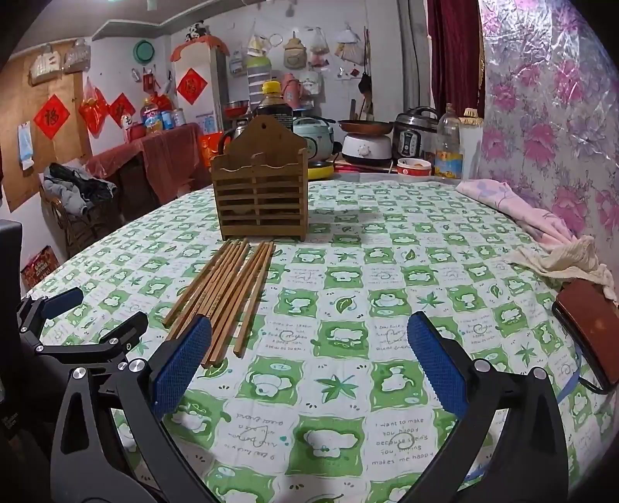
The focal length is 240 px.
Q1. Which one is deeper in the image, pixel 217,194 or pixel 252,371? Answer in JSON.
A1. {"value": "pixel 217,194"}

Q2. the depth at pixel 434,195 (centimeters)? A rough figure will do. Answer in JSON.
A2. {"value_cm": 57}

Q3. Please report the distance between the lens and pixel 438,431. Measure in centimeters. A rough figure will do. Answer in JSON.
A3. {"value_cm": 11}

